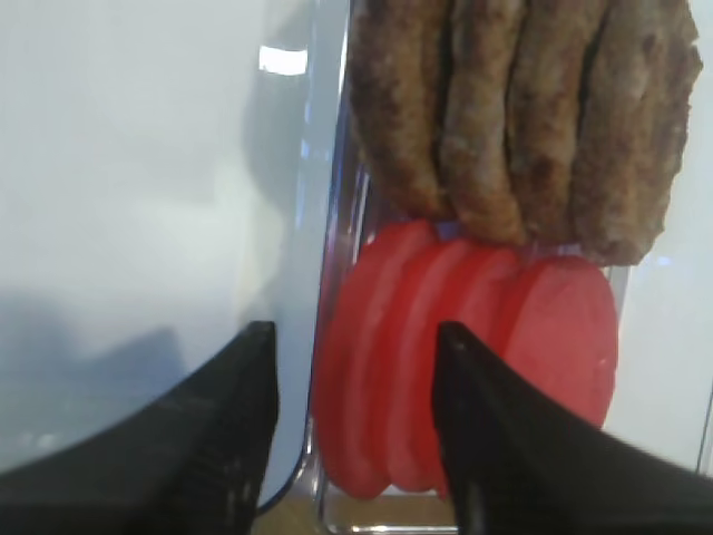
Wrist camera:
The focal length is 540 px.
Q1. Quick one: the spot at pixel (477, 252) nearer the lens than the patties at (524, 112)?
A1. no

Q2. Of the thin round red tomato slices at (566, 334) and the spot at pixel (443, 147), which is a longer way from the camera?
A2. the thin round red tomato slices at (566, 334)

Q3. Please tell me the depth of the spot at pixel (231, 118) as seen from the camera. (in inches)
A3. 7.0 in

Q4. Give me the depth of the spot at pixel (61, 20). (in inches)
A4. 6.5 in

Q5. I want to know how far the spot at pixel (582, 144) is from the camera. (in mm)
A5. 141 mm

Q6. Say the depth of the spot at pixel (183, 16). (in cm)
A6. 17.2 cm

